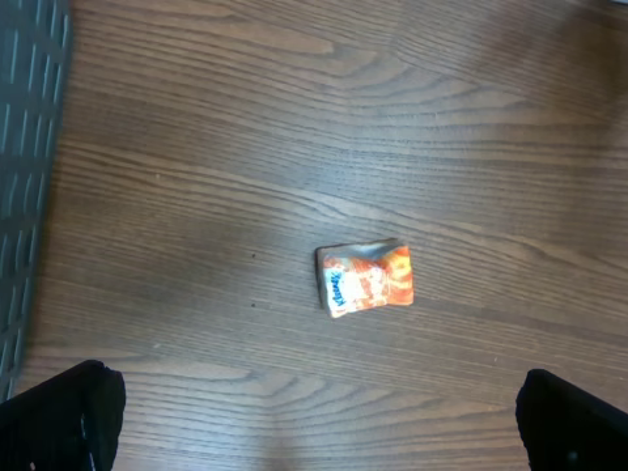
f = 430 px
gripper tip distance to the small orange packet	10 in
